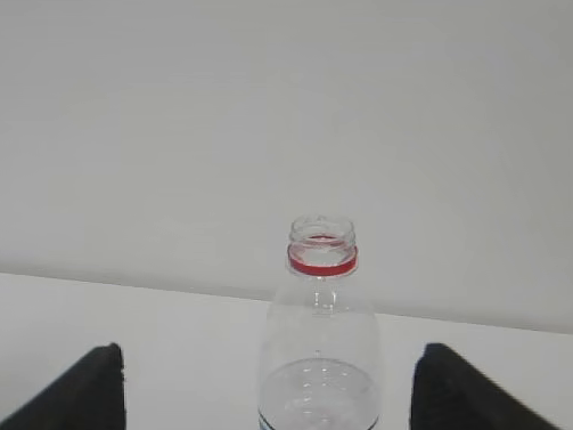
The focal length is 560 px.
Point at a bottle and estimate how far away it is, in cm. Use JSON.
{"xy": [320, 350], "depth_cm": 25.1}
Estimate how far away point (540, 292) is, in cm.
53.9
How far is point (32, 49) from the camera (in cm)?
52.6
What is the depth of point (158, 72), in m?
0.51
